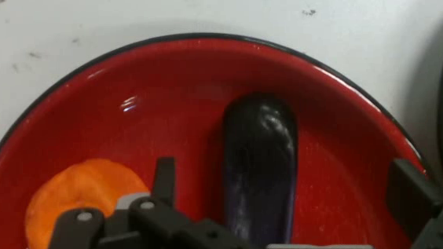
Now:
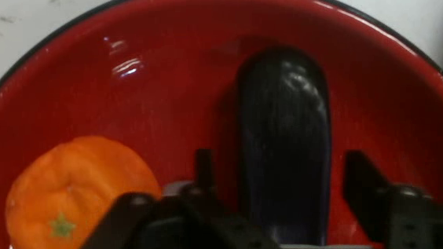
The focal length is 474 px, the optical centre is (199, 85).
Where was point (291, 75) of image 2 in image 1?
[266, 116]
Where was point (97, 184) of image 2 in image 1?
[102, 201]
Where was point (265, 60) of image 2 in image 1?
[246, 103]
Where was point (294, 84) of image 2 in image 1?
[268, 125]
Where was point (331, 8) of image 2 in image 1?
[304, 62]
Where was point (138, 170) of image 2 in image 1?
[137, 190]
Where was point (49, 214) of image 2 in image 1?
hidden
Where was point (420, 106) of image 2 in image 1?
[376, 148]
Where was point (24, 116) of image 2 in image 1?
[45, 139]
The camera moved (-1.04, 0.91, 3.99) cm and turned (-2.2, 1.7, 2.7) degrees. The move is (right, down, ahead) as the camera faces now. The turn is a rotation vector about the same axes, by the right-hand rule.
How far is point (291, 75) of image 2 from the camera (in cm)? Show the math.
Same point in image 1: (266, 116)
Lens distortion: small
Corrected for the turn = (266, 116) rotated by (2.2, -1.7, -2.7) degrees = (253, 95)
Parallax in x = 253 - 291 = -38 px
Pixels from centre = 253 - 199 = 54 px
Depth = (focal length × move right - pixels from centre × move ahead) / parallax = (474 × (-1.04) - 54 × 3.99) / (-38) = (-492.96 - 215.46) / (-38) = -708.42 / (-38) = 18.6 cm
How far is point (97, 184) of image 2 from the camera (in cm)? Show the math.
Same point in image 1: (102, 201)
Lens distortion: small
Corrected for the turn = (102, 201) rotated by (2.2, -1.7, -2.7) degrees = (93, 187)
Parallax in x = 93 - 97 = -4 px, too small to triangulate
Depth by eye ≈ 18.0 cm
